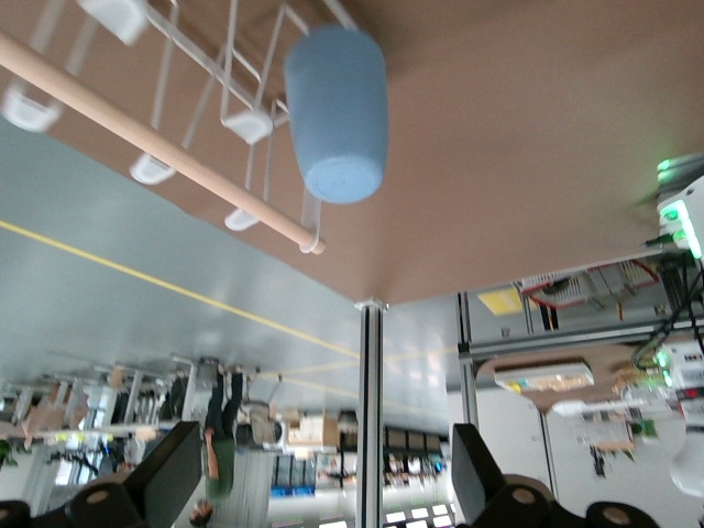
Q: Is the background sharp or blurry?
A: Somewhat blurry
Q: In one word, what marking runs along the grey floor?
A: Line
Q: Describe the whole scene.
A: The view is upside down, showing a brown tabletop with a light-blue cup on a white wire rack and a wooden rod beside it. Beyond the table is a grey floor with a yellow line, a person standing, and other workstations and equipment. Two dark gripper fingers show at the bottom edge.
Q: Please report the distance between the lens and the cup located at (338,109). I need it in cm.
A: 28.0
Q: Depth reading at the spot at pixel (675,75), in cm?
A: 38.3
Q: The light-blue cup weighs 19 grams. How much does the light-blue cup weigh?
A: 19 grams
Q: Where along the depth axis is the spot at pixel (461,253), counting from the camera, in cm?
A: 72.0
